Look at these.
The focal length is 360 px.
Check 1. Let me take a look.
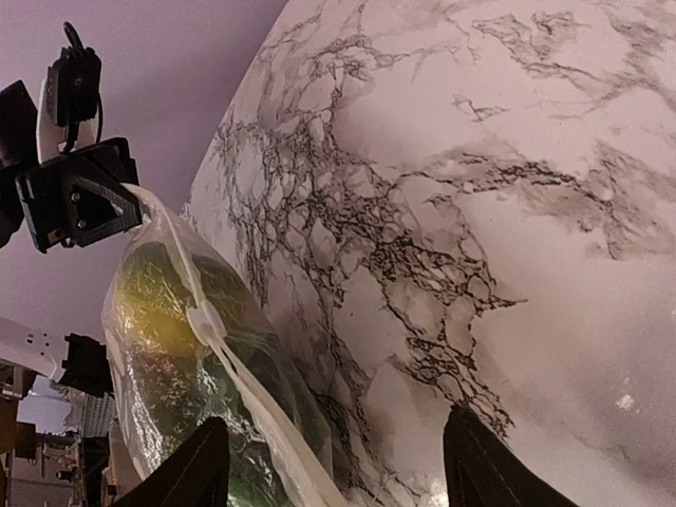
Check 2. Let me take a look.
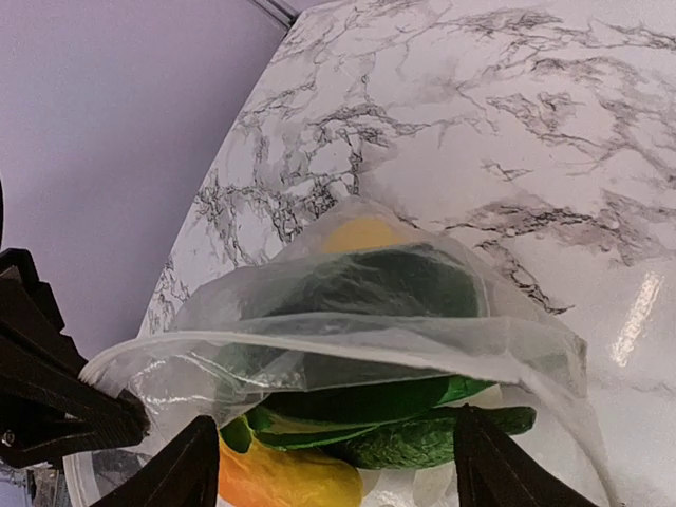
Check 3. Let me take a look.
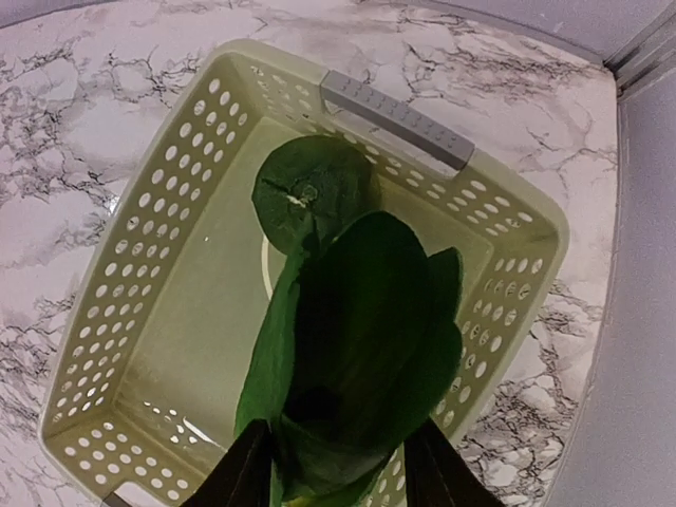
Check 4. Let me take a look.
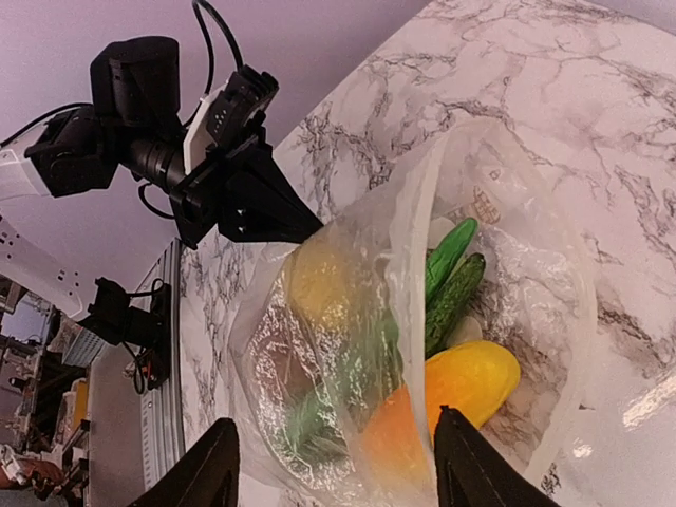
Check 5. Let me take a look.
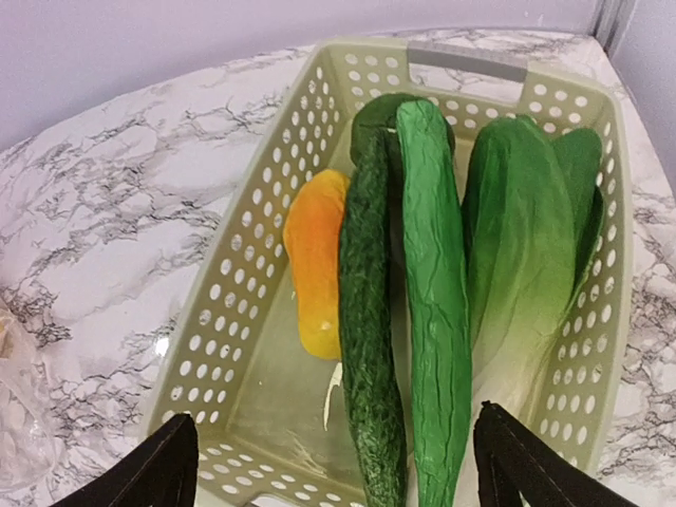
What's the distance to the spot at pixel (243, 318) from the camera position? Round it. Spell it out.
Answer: Twenty-two centimetres.
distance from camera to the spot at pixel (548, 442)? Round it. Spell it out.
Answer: Fifteen centimetres.
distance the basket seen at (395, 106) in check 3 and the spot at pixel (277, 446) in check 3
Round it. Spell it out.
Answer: Fifteen centimetres.
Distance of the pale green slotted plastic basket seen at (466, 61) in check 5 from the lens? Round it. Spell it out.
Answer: Twenty centimetres.
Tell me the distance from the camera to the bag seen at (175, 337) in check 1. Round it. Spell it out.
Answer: Sixteen centimetres.
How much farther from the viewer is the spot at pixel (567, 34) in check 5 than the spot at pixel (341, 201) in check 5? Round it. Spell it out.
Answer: Eight centimetres.
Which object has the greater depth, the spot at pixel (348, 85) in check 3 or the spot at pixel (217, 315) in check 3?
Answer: The spot at pixel (217, 315) in check 3.
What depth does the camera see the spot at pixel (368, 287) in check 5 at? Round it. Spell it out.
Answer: Seventeen centimetres.
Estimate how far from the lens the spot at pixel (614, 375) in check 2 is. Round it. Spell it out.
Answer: Fourteen centimetres.
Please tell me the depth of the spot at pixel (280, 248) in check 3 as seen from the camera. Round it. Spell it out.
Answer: Twenty centimetres.
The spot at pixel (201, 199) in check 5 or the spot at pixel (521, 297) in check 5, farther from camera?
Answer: The spot at pixel (201, 199) in check 5.
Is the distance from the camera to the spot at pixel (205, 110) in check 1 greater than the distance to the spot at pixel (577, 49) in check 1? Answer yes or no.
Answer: Yes.
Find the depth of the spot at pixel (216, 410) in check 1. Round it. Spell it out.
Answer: Fourteen centimetres.
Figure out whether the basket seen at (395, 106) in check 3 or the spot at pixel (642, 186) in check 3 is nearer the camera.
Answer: The basket seen at (395, 106) in check 3.
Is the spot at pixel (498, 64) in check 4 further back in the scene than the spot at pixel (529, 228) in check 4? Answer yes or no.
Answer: Yes.
